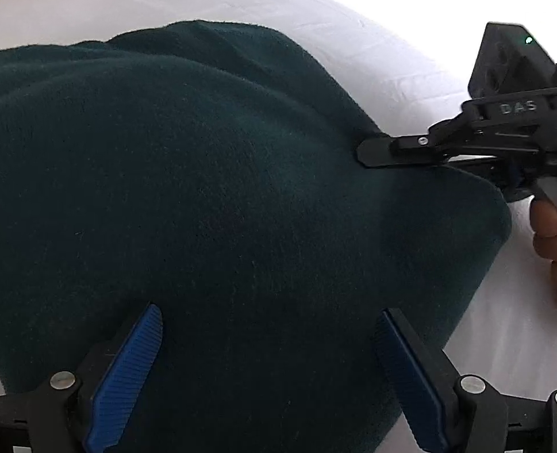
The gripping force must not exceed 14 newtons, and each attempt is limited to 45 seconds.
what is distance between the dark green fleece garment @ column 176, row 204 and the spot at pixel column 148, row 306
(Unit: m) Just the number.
0.043

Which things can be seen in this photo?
A large piece of dark green fabric, a white surface, gripper jaws with blue pads, a second black gripper and part of a hand are visible.

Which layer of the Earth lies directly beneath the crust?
The mantle

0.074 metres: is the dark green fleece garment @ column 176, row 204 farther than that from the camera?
Yes

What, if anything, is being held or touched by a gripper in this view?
The black gripper at the upper right is pinching the edge of the dark green fabric.

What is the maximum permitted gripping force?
14 newtons

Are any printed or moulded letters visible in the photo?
Yes, letters are visible.

